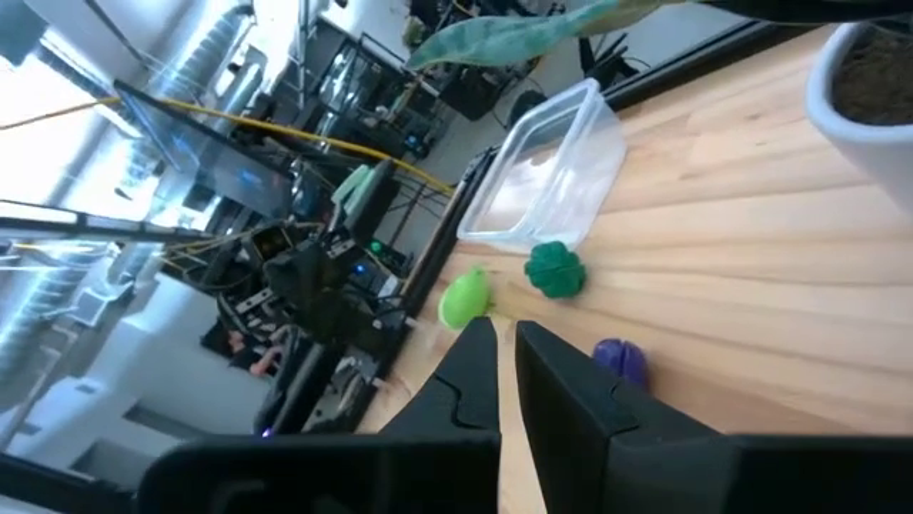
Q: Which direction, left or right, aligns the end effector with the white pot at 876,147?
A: right
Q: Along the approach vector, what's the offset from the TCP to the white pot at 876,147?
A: 7.0 cm
